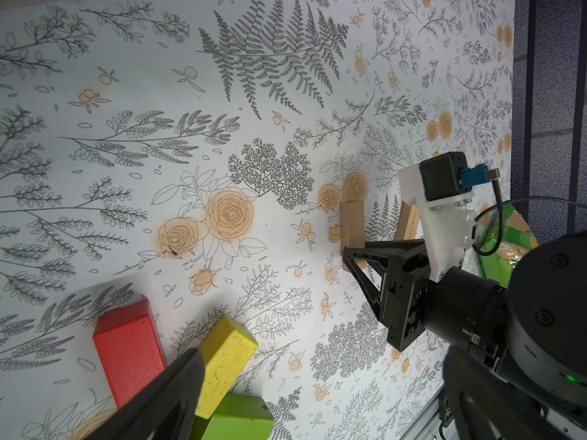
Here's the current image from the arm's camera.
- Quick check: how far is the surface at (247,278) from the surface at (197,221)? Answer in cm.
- Straight line: 6.4 centimetres.
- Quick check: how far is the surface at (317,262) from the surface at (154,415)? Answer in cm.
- Straight line: 20.2 centimetres.
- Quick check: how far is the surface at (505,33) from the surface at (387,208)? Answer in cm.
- Straight line: 45.9 centimetres.
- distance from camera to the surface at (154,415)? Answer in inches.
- Around 3.1 inches.
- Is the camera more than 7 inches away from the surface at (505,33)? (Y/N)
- Y
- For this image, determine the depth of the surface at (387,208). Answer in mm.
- Around 315 millimetres.
